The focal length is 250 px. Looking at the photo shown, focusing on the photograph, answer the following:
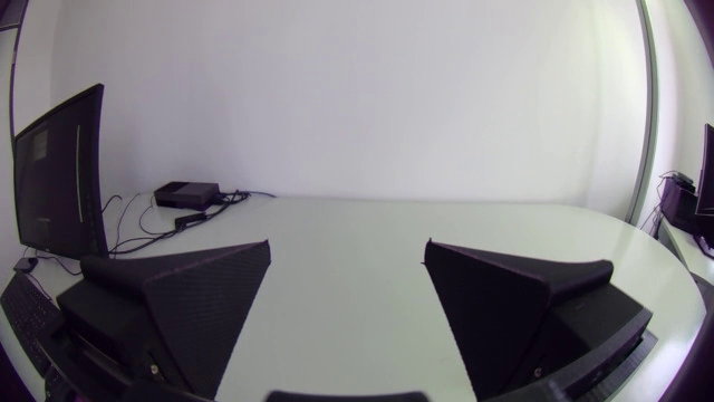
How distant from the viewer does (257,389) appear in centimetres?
22.7

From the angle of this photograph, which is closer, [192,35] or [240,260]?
[240,260]

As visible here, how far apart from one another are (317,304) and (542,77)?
929 millimetres

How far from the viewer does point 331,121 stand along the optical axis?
737 millimetres

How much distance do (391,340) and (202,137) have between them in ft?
2.737

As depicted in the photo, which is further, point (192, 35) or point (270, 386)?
point (192, 35)

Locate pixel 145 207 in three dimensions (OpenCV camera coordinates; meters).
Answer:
(-0.731, 0.093, 0.716)

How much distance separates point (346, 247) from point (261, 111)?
48.8 centimetres

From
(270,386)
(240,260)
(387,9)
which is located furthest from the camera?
(387,9)

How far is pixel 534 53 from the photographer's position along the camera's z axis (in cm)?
58.2

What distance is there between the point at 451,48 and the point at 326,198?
2.011 feet

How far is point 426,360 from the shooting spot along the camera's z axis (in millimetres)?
274

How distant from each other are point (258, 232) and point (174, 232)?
24.9 cm

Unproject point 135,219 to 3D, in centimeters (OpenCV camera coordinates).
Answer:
(-69.4, 12.5, 62.2)

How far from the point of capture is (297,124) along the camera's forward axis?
2.456ft

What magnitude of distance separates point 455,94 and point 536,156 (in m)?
0.382

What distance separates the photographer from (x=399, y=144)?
2.433ft

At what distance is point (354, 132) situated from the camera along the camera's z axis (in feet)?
2.434

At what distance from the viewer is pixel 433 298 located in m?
0.393

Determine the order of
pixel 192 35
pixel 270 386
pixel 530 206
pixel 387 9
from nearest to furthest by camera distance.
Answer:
pixel 270 386 < pixel 387 9 < pixel 192 35 < pixel 530 206

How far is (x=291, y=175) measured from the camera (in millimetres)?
809

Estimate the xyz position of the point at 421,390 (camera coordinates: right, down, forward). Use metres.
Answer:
(0.096, 0.262, 0.228)
